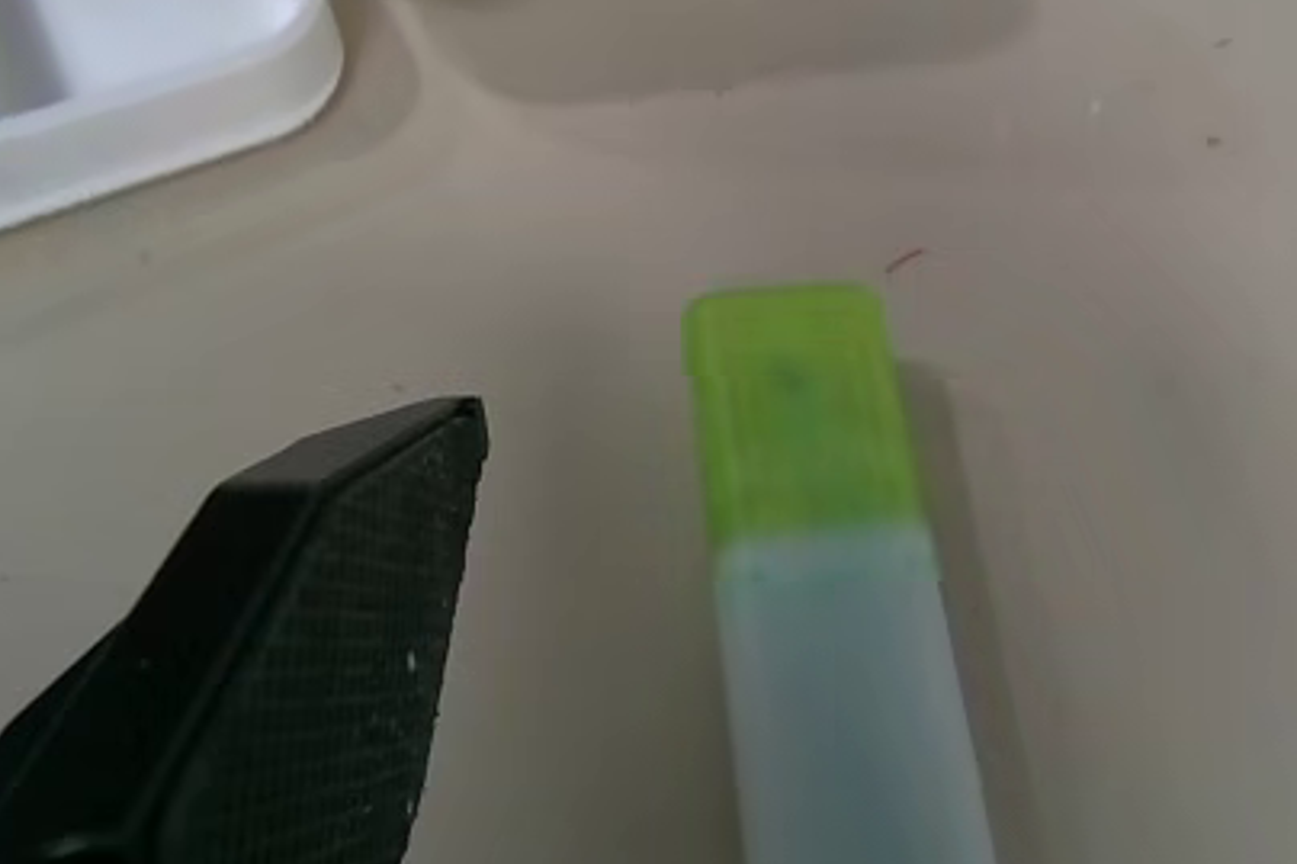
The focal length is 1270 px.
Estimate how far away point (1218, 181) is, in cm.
18.3
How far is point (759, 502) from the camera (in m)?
0.133
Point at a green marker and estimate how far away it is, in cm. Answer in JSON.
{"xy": [826, 611], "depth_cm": 12.8}
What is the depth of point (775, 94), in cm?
18.7
